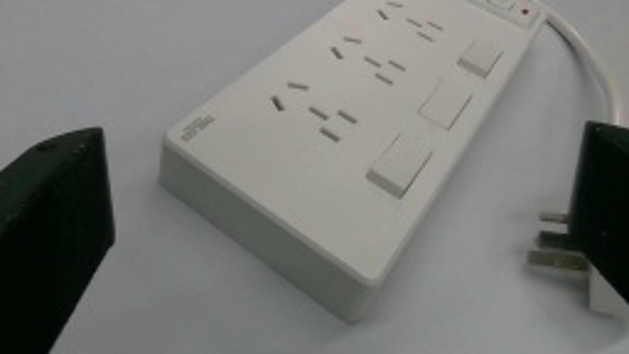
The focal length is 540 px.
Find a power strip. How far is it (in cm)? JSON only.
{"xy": [359, 119], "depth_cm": 20.4}
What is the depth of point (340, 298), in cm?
16.7
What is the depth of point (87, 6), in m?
0.266
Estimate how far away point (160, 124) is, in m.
0.219
